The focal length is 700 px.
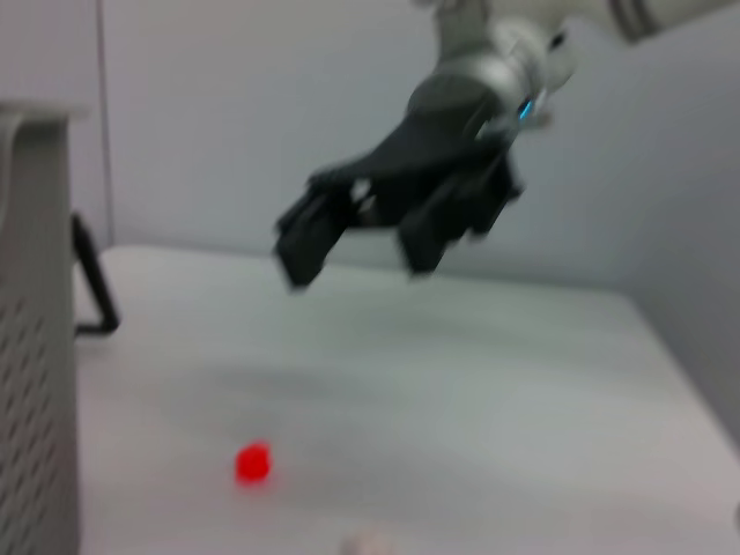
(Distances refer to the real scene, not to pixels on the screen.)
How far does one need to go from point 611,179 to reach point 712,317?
19.3 centimetres

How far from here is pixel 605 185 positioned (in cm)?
77.4

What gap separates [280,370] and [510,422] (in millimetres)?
170

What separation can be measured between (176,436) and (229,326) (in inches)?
7.63

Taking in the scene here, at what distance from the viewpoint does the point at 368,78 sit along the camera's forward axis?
784mm

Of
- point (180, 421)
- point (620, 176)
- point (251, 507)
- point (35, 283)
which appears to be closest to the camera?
point (35, 283)

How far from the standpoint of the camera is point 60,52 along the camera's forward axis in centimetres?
81.8

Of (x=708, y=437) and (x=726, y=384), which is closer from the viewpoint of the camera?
(x=708, y=437)

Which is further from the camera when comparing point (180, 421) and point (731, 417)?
point (731, 417)

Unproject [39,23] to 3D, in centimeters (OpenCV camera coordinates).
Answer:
(-36.7, -29.5, 81.0)

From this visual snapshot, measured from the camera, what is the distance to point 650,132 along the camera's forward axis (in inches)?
29.65

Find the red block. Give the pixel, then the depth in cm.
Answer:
[252,463], 37.1 cm

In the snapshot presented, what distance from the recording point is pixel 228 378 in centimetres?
50.1

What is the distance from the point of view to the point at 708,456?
43.4 centimetres

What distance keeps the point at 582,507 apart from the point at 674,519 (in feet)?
0.152

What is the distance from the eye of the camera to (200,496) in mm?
360

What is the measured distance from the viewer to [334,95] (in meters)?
0.794

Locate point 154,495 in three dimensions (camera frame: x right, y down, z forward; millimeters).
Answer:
(-105, 108, 359)
